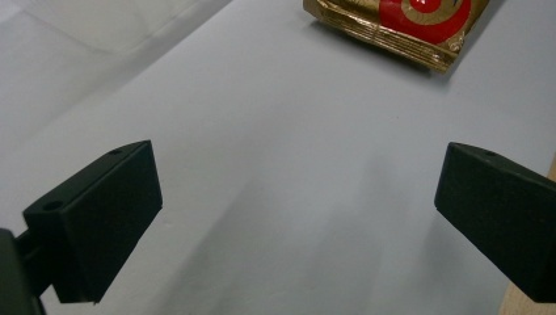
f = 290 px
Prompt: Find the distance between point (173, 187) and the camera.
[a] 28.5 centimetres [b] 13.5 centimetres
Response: [b] 13.5 centimetres

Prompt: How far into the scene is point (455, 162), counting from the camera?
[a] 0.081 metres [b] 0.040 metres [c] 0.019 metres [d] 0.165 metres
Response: [a] 0.081 metres

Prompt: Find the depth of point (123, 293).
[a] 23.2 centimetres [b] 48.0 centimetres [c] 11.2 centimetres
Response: [c] 11.2 centimetres

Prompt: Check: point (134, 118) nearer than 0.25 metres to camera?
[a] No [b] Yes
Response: [b] Yes

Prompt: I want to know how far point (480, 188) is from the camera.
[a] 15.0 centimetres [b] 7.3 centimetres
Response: [b] 7.3 centimetres

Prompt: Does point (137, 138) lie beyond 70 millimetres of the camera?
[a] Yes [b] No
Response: [a] Yes

